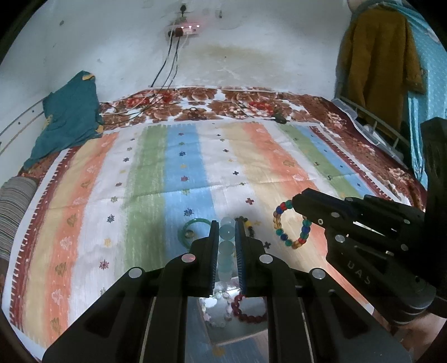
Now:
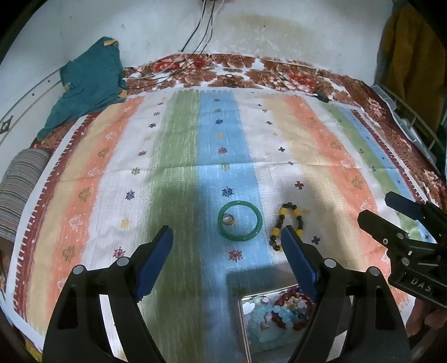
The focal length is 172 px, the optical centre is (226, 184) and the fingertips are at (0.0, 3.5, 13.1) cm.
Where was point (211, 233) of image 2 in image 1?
[177, 246]
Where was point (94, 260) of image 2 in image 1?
[84, 272]
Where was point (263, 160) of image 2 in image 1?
[218, 184]
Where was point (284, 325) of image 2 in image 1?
[245, 317]
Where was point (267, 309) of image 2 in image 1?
[228, 303]
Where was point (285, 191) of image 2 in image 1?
[237, 207]
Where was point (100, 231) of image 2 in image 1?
[87, 249]
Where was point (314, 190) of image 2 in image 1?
[265, 204]
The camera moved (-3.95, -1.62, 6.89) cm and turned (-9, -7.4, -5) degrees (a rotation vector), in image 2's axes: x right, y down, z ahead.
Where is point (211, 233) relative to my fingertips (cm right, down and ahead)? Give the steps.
In image 1: (177, 246)
Lens distortion: too large to triangulate
Depth by eye ~ 26.4 cm
Right of the camera ~ -2.3 cm
Down from the camera ~ 7.9 cm
Offset = (right, down, depth) - fingertips = (-2.3, 7.9, 26.4) - (0.0, 3.5, 13.1) = (-2.3, 4.4, 13.3) cm
Between the fingers? no
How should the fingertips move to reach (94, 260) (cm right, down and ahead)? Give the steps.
In image 1: (84, 272)
Lens distortion: too large to triangulate
Depth by eye ~ 20.4 cm
Right of the camera ~ -22.2 cm
Down from the camera ~ 12.8 cm
Offset = (right, down, depth) - fingertips = (-22.2, 12.8, 20.4) - (0.0, 3.5, 13.1) = (-22.2, 9.3, 7.3) cm
Between the fingers? no
